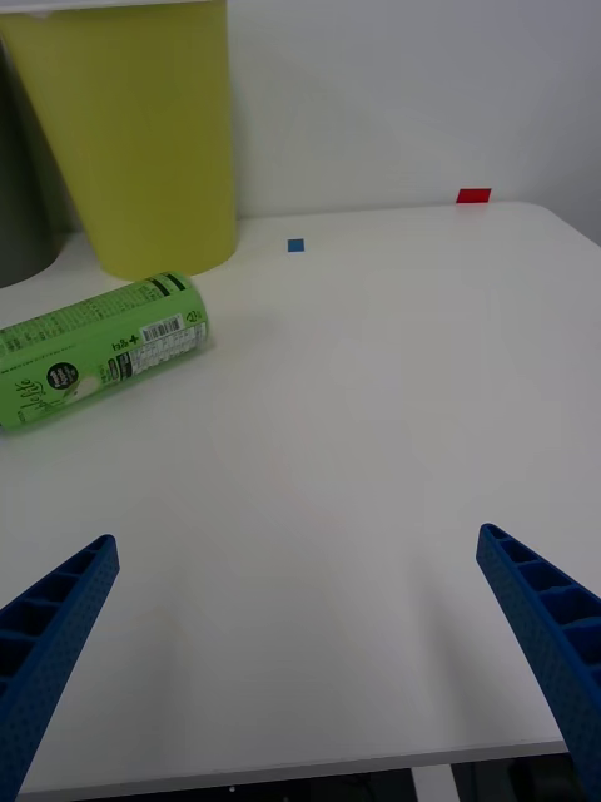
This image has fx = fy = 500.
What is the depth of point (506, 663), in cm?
20.8
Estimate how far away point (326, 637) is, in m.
0.22
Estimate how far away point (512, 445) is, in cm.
30.9
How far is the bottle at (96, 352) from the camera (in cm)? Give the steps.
Actual size ≈ 6.3 cm
Endpoints: (79, 302), (109, 387)
Apparent size = √((109 − 79)² + (387 − 302)²) = 90 px
Distance = focal length × actual size / apparent size = 500 × 6.3 / 90 = 35.0 cm
